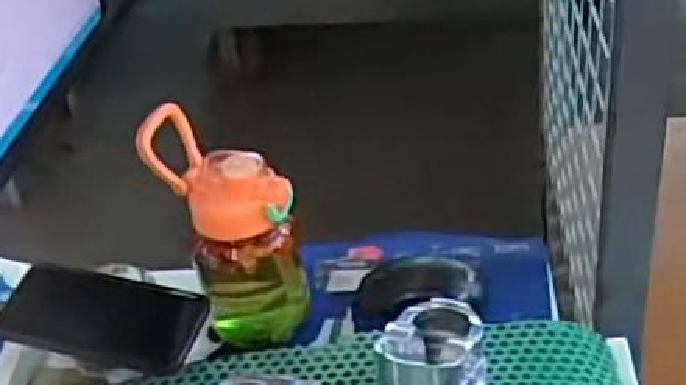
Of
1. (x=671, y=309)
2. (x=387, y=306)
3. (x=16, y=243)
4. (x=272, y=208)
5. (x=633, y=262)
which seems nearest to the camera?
(x=272, y=208)

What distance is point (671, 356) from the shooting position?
130.7 cm

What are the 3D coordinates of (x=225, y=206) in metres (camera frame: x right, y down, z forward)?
(-0.091, 0.011, 0.752)

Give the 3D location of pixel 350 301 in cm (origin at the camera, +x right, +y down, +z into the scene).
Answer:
(0.6, 9.7, 85.2)

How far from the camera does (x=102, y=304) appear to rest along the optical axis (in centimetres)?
80.1

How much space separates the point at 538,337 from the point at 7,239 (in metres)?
1.538

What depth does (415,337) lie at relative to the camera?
2.380ft

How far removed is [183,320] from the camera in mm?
793

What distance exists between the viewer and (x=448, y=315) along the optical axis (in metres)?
0.746

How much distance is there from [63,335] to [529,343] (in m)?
0.378

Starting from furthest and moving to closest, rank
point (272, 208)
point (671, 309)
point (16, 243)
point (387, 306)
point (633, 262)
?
point (16, 243)
point (671, 309)
point (633, 262)
point (387, 306)
point (272, 208)

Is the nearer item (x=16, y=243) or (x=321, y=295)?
(x=321, y=295)

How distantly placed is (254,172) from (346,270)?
18.4 cm

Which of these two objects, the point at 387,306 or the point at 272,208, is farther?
the point at 387,306

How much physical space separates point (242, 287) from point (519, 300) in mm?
242

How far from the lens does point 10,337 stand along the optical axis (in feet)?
2.596

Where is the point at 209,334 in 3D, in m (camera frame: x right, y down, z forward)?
(-0.114, 0.122, 0.829)

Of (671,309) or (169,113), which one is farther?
(671,309)

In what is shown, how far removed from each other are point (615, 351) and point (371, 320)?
210 mm

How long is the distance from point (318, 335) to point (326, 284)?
96mm

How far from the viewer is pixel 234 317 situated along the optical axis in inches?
32.69

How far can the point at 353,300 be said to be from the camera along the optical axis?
2.791ft

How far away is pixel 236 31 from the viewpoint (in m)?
2.541
